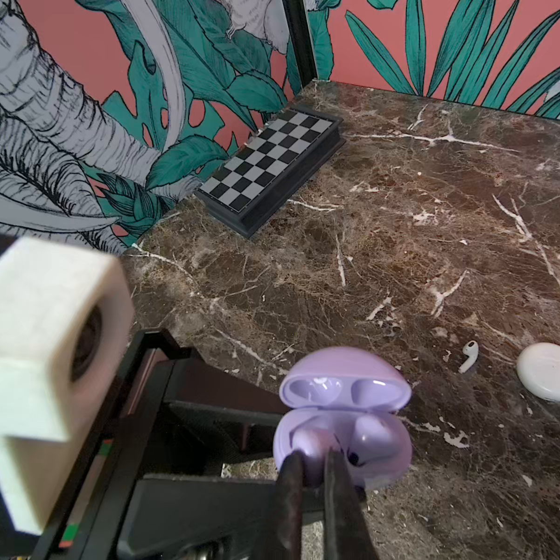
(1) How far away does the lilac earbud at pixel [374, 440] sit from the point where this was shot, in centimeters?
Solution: Measured from the camera, the lilac earbud at pixel [374, 440] is 10.9 centimeters away.
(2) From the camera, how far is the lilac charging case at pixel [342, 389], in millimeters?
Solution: The estimated depth of the lilac charging case at pixel [342, 389] from the camera is 112 millimeters.
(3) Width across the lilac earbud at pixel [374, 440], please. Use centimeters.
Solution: A gripper closing on the lilac earbud at pixel [374, 440] needs an opening of about 1.6 centimeters.
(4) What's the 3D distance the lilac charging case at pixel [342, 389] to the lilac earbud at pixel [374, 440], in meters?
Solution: The lilac charging case at pixel [342, 389] and the lilac earbud at pixel [374, 440] sit about 0.019 meters from each other.
